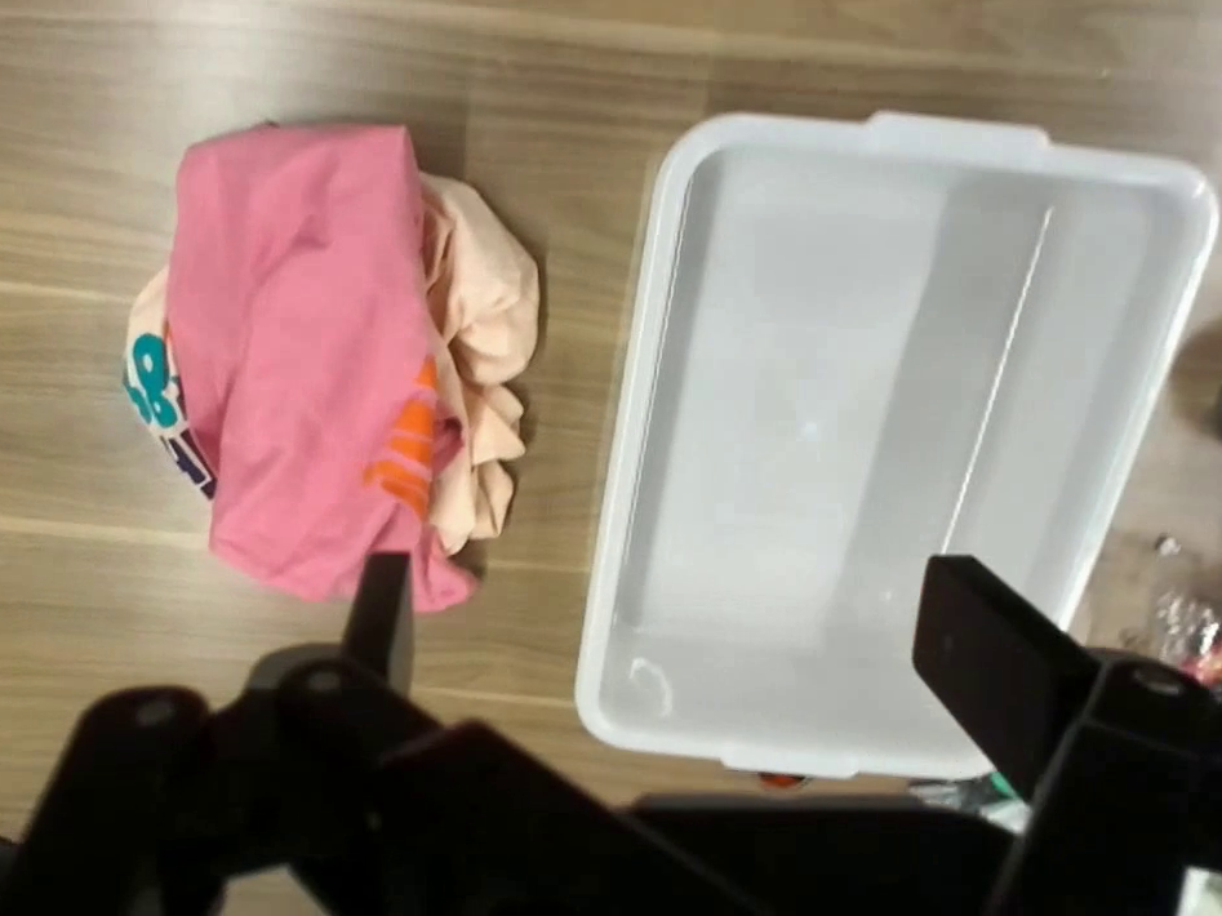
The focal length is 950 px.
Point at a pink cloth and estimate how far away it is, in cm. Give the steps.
Location: (294, 281)
Endpoints: (273, 126), (347, 595)
Span in pixels = √((347 − 273)² + (595 − 126)²) = 475 px
True span ≈ 26.5 cm
Depth = focal length × true span ÷ span in pixels = 950 × 26.5 ÷ 475 = 53.0 cm
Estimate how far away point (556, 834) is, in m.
0.083
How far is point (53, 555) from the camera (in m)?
0.651
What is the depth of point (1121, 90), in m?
0.511
